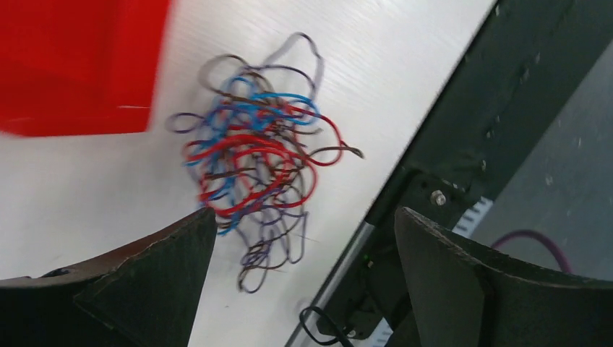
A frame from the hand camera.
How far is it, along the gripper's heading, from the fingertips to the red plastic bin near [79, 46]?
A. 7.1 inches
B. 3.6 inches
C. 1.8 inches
B
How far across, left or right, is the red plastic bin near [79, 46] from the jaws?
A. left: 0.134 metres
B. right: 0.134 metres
A
